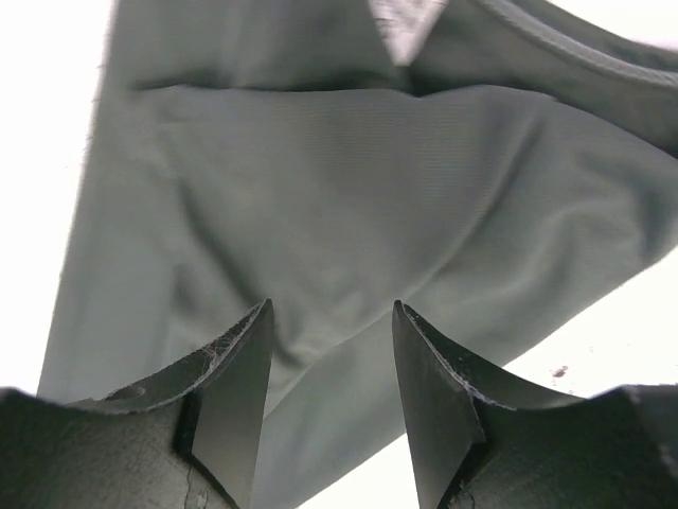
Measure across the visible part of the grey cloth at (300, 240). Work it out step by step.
Real size ≈ 25.6 cm
Endpoints: (81, 194), (592, 301)
Size in the image = √((592 - 81)² + (301 - 194)²) = 522 px
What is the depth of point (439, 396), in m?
0.083
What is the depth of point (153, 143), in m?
0.195
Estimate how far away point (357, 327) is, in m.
0.210
